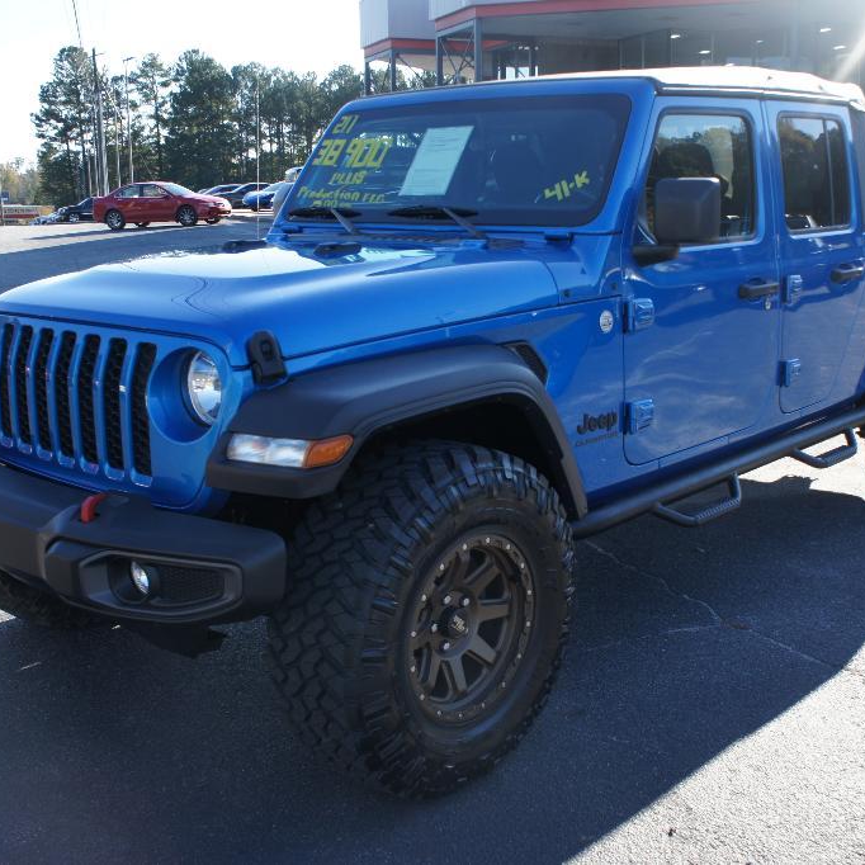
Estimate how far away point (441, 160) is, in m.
4.008
